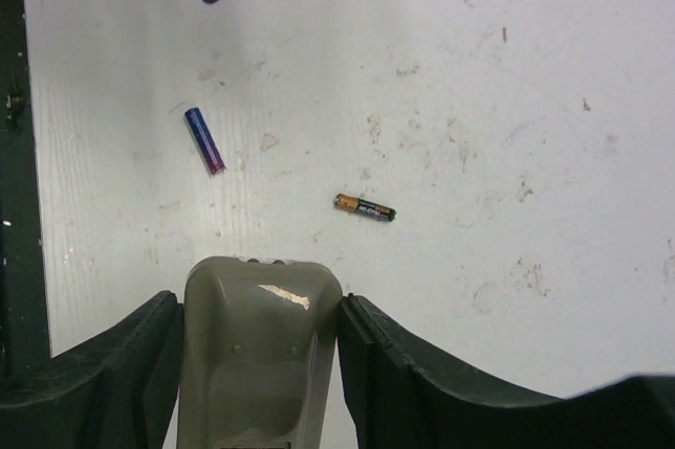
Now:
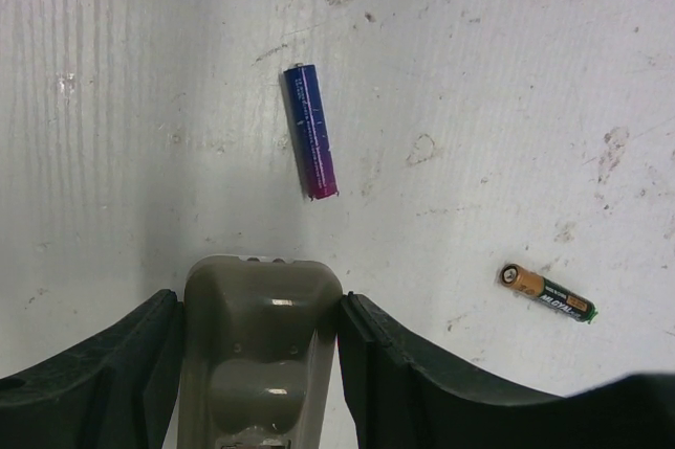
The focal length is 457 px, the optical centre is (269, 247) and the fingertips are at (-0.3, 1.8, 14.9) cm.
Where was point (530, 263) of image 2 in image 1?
[351, 193]
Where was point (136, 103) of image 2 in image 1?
[112, 141]
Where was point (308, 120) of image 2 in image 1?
[201, 133]
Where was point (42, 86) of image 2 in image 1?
[64, 140]
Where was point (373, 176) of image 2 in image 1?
[244, 159]
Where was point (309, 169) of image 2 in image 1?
[207, 158]
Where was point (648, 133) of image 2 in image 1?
[390, 114]
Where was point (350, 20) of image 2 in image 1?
[213, 86]
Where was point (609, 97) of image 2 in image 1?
[361, 100]
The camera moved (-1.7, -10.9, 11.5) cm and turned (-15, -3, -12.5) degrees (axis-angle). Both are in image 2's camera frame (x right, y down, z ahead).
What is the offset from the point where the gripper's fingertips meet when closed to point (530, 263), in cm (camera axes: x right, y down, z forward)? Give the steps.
Same point in image 1: (351, 193)
Lens distortion: small
Without the rotation = (351, 193) rotated by (15, 3, 12.5) degrees = (406, 88)
Shift in y = 88 - 263 = -175 px
Pixels from centre = 88 - 247 = -159 px
Depth = (focal length * move down - pixels from centre * move ahead) / shift = (457 * (-10.9) - (-159) * 11.5) / (-175) = (-4981.3 - (-1828.5)) / (-175) = -3152.8 / (-175) = 18.0 cm
Right of the camera = (x - centre x) * depth / focal length = (530 - 269) * 18.0 / 457 = 10.3 cm
Down from the camera = (y - centre y) * depth / focal length = (263 - 247) * 18.0 / 457 = 0.6 cm
From the fingertips = (right, down, depth) - fingertips = (10.3, 0.6, 18.0) - (-0.3, 1.8, 14.9) = (10.6, -1.2, 3.1) cm
Between the fingers? no
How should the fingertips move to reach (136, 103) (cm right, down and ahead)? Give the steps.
Same point in image 1: (112, 141)
Lens distortion: small
Without the rotation = (112, 141) rotated by (15, 3, 12.5) degrees = (165, -26)
Shift in y = -26 - 103 = -129 px
Pixels from centre = -26 - 247 = -273 px
Depth = (focal length * move down - pixels from centre * move ahead) / shift = (457 * (-10.9) - (-273) * 11.5) / (-129) = (-4981.3 - (-3139.5)) / (-129) = -1841.8 / (-129) = 14.3 cm
Right of the camera = (x - centre x) * depth / focal length = (136 - 269) * 14.3 / 457 = -4.2 cm
Down from the camera = (y - centre y) * depth / focal length = (103 - 247) * 14.3 / 457 = -4.5 cm
From the fingertips = (right, down, depth) - fingertips = (-4.2, -4.5, 14.3) - (-0.3, 1.8, 14.9) = (-3.9, -6.3, -0.6) cm
Between the fingers? no
